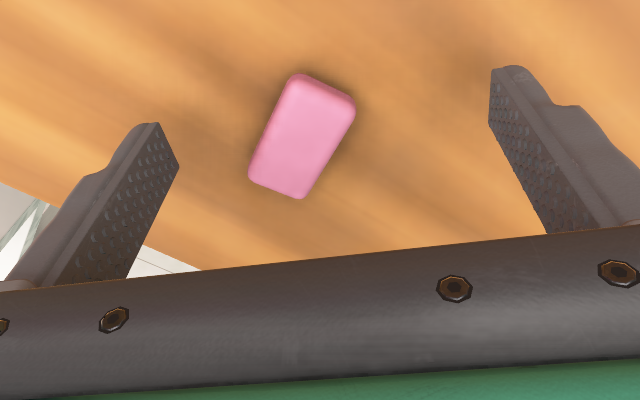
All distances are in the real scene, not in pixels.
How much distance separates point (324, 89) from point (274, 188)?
47 millimetres

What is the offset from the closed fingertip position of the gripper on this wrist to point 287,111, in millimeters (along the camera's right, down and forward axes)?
(-12, -5, 7)

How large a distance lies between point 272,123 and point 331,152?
0.025 metres

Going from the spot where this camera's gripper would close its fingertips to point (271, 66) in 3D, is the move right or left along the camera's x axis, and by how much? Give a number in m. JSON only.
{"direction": "left", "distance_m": 0.018}

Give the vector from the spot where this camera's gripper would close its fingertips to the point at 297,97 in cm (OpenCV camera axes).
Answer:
(-0.8, -0.9, 0.4)

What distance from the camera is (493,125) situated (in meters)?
0.139

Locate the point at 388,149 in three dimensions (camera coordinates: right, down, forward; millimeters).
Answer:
(29, -21, 183)

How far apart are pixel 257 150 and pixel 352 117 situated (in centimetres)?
4.0

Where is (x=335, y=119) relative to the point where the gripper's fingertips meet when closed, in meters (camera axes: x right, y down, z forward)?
(0.005, -0.002, 0.009)

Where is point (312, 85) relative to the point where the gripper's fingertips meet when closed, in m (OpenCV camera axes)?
(-0.003, -0.014, 0.005)

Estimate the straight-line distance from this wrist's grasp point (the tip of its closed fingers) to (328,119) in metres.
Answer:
0.009

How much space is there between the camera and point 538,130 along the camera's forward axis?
0.349 ft

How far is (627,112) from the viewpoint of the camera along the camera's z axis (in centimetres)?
16.9

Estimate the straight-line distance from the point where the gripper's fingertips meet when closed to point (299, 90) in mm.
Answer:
14

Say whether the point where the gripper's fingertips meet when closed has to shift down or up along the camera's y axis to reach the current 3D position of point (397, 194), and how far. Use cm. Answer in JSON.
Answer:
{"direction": "down", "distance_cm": 2.4}

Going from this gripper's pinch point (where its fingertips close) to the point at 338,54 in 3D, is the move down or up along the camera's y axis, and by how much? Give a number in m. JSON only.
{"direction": "up", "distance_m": 0.026}

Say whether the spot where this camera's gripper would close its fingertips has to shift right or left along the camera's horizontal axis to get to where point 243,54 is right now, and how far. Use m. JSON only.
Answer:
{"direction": "left", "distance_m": 0.028}

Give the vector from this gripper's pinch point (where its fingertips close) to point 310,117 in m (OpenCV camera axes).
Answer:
(-0.004, -0.003, 0.008)

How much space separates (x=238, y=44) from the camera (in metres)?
0.157

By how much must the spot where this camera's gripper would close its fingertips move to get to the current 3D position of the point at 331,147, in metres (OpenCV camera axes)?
(0.004, 0.007, 0.017)
